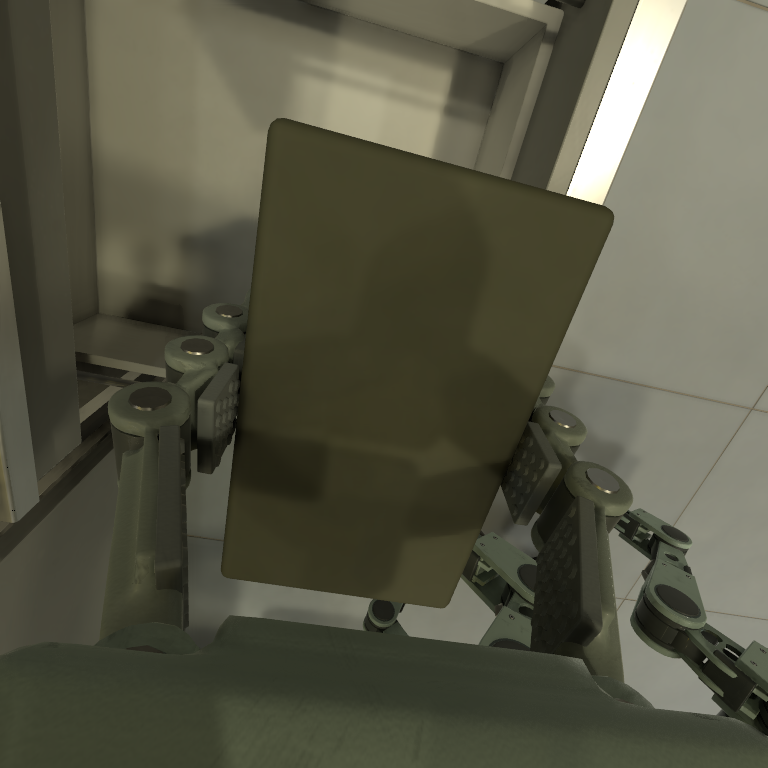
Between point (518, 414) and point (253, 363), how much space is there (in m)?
0.07

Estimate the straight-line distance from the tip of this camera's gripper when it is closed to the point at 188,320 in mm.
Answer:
538

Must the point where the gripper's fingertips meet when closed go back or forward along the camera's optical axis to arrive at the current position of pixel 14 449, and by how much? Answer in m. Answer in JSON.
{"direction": "forward", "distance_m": 0.125}

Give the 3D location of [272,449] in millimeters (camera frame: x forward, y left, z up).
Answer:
(109, 29, -17)

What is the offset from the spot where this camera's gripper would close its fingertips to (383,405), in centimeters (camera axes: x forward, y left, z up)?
(-4.5, -0.1, -1.4)

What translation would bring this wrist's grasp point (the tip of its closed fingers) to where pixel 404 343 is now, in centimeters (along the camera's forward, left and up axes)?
(-5.1, -0.6, 0.1)

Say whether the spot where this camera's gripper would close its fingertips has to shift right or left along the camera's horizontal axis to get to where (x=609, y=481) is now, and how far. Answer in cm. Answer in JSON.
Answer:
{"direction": "right", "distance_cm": 5.4}

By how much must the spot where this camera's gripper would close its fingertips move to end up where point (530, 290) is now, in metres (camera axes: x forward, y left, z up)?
(-0.056, -0.034, 0.012)

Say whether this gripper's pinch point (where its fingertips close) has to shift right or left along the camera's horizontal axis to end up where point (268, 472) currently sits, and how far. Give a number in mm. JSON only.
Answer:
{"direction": "left", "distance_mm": 29}

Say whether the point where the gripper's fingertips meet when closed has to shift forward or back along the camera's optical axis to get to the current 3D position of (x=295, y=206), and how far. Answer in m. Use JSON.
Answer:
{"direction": "back", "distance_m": 0.064}

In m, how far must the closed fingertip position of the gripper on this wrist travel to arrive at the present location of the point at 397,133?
0.47

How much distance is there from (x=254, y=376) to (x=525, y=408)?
6.7cm

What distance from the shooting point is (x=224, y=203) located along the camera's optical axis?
0.54 m

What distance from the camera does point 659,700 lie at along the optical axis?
1.36m

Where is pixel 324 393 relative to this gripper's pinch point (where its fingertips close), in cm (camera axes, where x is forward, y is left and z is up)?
(-4.6, 1.3, -1.1)

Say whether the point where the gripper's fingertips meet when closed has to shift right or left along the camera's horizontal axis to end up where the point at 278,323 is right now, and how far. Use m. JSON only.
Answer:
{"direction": "left", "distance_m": 0.023}

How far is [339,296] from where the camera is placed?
0.09m

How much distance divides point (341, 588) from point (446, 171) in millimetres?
119

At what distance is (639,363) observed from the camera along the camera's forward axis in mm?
858

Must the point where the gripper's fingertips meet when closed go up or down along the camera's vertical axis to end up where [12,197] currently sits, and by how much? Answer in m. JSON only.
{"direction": "up", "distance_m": 0.113}
